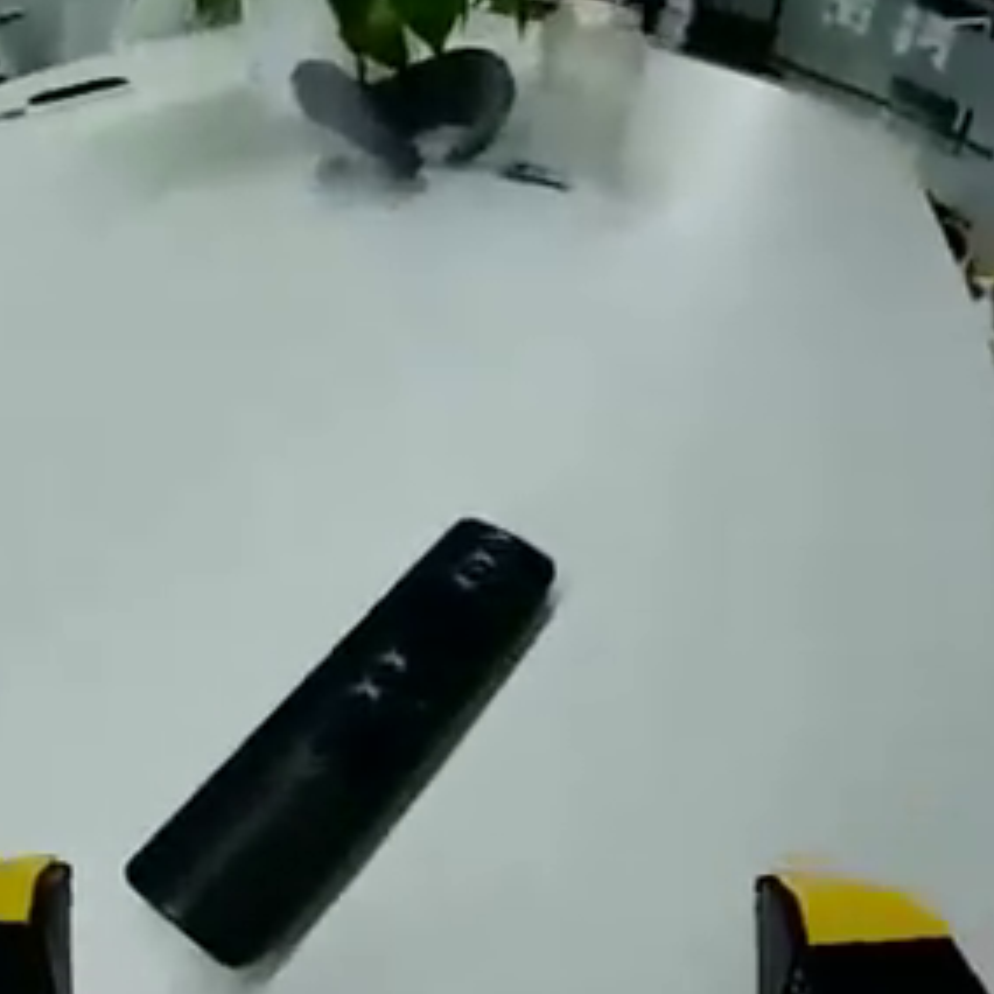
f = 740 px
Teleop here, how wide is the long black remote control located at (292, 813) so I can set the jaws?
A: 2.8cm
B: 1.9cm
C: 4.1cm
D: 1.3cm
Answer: C
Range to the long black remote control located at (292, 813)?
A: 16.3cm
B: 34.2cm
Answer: A
